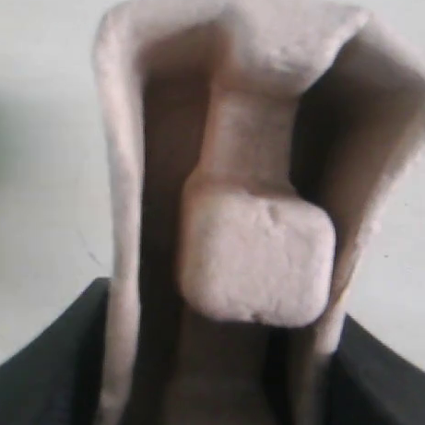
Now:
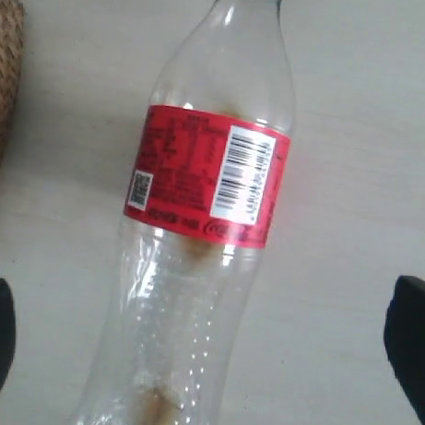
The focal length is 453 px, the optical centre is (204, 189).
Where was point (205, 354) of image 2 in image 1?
out of view
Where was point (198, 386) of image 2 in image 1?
out of view
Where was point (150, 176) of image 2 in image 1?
out of view
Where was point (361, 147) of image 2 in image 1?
out of view
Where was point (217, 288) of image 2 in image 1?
out of view
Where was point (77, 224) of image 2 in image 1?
out of view
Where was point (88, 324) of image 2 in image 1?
out of view
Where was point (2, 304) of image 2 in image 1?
on the gripper
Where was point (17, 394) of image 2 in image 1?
out of view
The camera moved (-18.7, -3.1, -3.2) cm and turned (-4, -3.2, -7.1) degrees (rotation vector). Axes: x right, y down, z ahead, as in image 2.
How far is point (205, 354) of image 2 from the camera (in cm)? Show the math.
Match in image 1: out of view, so can't triangulate
Estimated depth ~ 21.9 cm
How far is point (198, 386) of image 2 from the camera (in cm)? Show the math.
Match in image 1: out of view, so can't triangulate
Estimated depth ~ 21.9 cm
